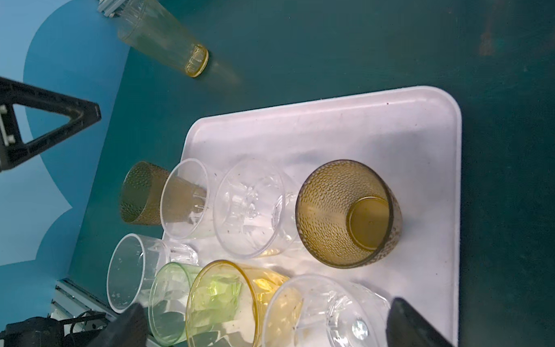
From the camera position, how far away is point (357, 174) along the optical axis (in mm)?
225

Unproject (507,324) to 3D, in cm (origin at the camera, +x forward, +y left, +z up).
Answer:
(20.5, -15.8, -9.7)

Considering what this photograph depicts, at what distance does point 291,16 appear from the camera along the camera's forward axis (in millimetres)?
398

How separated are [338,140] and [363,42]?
4.48 inches

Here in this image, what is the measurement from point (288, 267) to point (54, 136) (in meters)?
0.253

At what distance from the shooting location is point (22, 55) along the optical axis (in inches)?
23.40

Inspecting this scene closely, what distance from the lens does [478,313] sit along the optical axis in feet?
0.702

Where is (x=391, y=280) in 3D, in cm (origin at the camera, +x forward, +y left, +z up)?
(24.8, -9.8, -8.6)

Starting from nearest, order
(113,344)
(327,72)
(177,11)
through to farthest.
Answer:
(113,344)
(327,72)
(177,11)

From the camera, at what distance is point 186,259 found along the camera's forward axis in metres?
0.398

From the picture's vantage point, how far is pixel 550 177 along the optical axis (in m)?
0.208

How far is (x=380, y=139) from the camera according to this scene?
281 mm

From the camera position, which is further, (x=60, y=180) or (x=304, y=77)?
(x=60, y=180)

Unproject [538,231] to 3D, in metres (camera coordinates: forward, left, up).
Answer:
(0.205, -0.182, -0.038)

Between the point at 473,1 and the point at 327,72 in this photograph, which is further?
the point at 327,72

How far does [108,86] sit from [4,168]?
0.653m

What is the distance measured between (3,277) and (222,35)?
68.5 cm

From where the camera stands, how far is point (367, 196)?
10.53 inches

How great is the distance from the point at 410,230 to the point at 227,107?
0.310 m

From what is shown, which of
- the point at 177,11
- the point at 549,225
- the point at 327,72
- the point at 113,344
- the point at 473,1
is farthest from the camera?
the point at 177,11

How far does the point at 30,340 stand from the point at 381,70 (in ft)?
1.745

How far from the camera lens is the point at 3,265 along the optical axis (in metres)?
0.577

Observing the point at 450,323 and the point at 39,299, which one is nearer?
the point at 450,323
